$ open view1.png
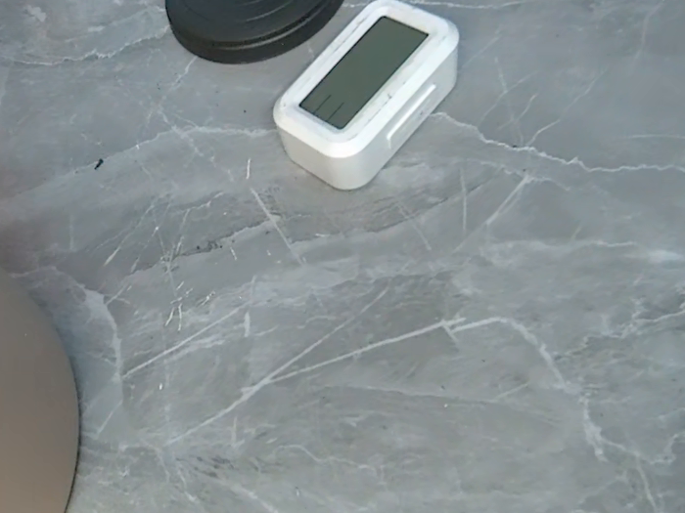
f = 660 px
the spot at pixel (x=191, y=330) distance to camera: 0.314 metres.
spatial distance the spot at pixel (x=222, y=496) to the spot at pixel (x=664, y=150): 0.237 metres.
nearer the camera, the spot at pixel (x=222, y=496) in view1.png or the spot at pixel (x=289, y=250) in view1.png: The spot at pixel (x=222, y=496) in view1.png.
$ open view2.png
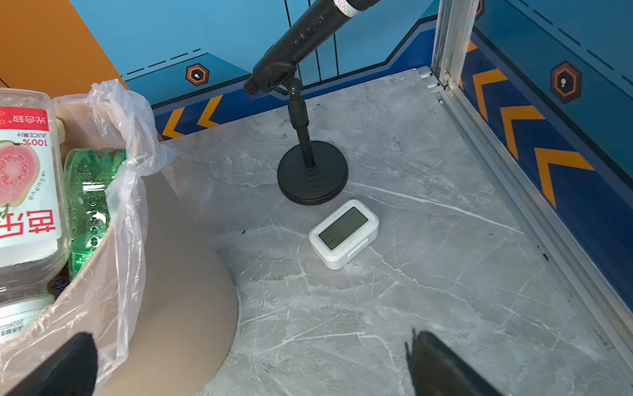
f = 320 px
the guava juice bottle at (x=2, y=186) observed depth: 0.162 metres.
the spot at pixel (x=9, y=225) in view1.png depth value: 0.353 metres.
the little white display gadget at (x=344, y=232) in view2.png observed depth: 0.448 metres.
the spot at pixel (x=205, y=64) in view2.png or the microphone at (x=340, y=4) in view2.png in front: The microphone at (x=340, y=4) in view2.png.
